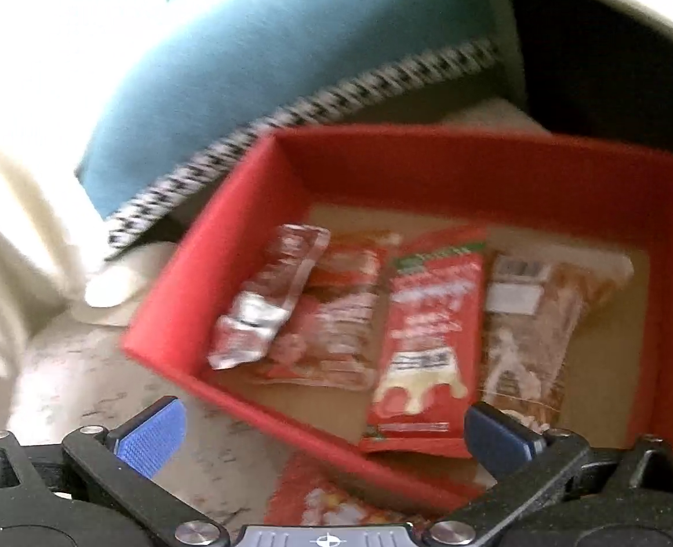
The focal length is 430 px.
[INFO] depth reading for the surface at (504, 30): 27.3cm
[INFO] the surface at (75, 48) or the surface at (48, 458) in front: The surface at (48, 458)
[INFO] the surface at (597, 385) camera range: 17.9cm
